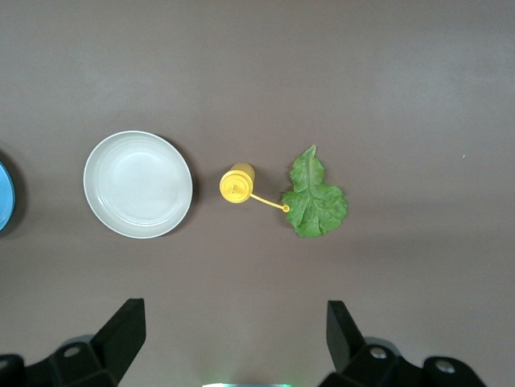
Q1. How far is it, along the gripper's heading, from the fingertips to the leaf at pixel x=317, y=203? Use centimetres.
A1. Approximately 41.0 centimetres

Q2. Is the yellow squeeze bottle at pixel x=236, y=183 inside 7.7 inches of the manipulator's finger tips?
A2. No

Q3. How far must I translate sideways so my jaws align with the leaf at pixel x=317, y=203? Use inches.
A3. Right: 4.8 inches

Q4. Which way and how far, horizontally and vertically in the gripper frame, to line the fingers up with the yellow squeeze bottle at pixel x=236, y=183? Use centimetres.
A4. Left: 1.8 centimetres, then up: 4.4 centimetres

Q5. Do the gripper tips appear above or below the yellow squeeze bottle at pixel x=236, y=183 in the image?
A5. Below

